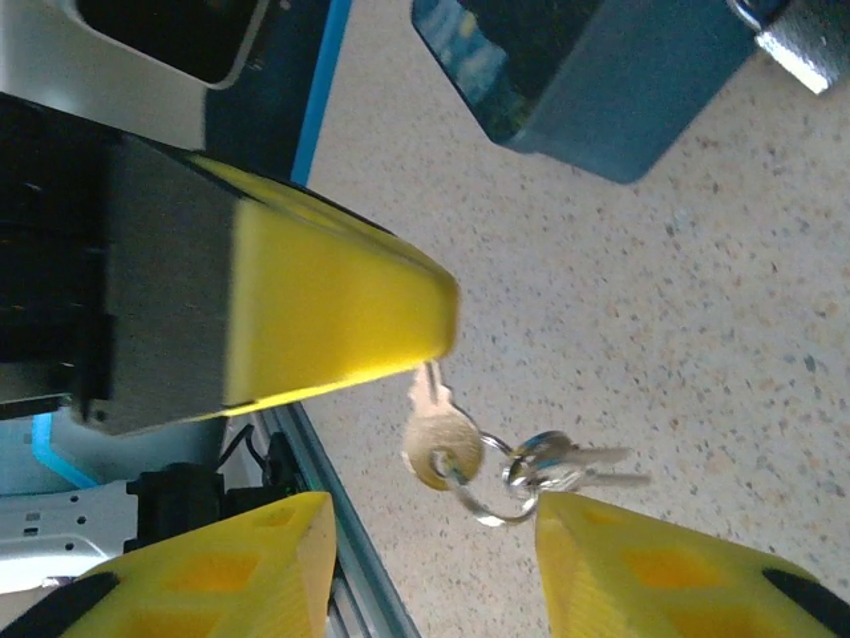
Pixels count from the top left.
Of the padlock @ (801, 44) and the box @ (585, 80), which do my fingertips lie closer to? Tell me briefly.
The answer is the box.

Depth of the key @ (438, 445) from the viewer? I need it in cm. Tell me briefly.
10 centimeters.

Horizontal and vertical move so the jaws point at the key @ (438, 445)? I need it in cm. Tell me briefly.
0 centimeters right and 1 centimeter up to line up with the key @ (438, 445).

